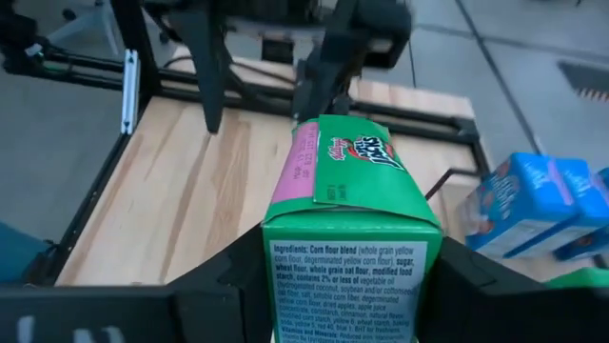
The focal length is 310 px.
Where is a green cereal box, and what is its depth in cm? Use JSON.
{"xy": [347, 239], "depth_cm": 7.3}
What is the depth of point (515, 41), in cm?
287.9
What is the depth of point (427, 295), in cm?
7.7
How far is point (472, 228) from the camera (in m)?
0.40
